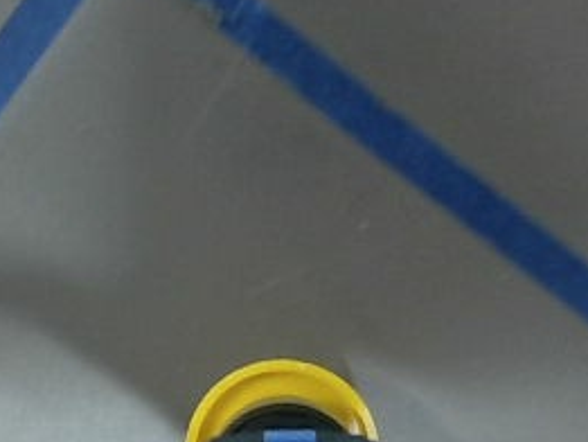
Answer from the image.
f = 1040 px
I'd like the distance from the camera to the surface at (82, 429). about 22.6 cm
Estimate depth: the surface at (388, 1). about 22.1 cm
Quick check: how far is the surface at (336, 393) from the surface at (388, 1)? about 8.2 cm
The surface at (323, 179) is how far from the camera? about 22.4 cm
